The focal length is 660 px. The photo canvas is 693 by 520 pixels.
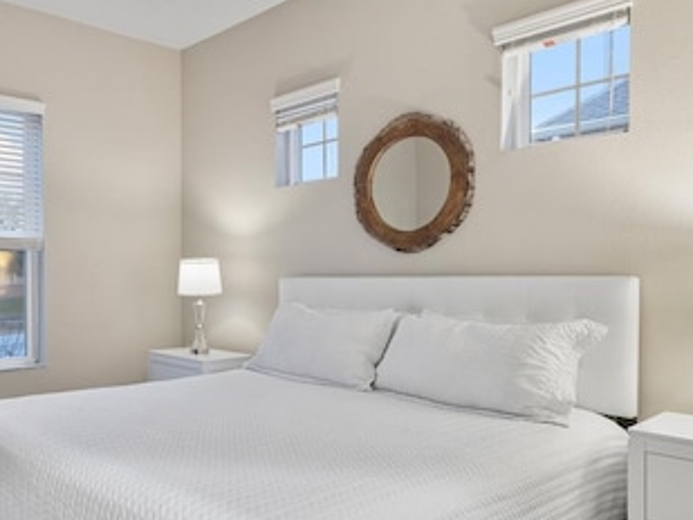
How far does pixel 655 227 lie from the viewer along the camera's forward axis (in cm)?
281

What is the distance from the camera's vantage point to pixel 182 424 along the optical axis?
2.21 m

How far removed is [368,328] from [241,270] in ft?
4.79

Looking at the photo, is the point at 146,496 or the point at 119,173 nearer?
the point at 146,496

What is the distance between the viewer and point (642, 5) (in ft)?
9.36

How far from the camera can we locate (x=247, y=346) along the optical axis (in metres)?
4.26

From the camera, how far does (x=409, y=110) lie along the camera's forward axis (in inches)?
139

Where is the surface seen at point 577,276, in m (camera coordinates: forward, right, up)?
(2.93, 0.90, -0.07)

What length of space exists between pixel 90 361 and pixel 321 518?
3075 millimetres

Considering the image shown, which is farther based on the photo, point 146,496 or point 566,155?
point 566,155

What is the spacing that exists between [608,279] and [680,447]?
2.47 ft

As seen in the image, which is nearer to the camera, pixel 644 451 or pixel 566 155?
pixel 644 451

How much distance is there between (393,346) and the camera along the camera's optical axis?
2.98 metres

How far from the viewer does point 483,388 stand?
2600mm

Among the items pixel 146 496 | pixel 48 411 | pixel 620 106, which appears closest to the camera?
pixel 146 496

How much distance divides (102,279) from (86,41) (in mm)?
1578

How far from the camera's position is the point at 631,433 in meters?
2.35

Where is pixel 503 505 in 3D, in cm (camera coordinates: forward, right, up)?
(190, 41, -68)

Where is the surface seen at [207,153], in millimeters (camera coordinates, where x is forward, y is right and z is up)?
(4554, -1003, 751)

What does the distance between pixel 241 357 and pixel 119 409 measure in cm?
166

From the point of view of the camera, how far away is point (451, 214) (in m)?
3.32

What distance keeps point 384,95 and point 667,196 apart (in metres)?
1.45

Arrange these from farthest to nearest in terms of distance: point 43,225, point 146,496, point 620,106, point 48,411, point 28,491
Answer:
point 43,225, point 620,106, point 48,411, point 28,491, point 146,496
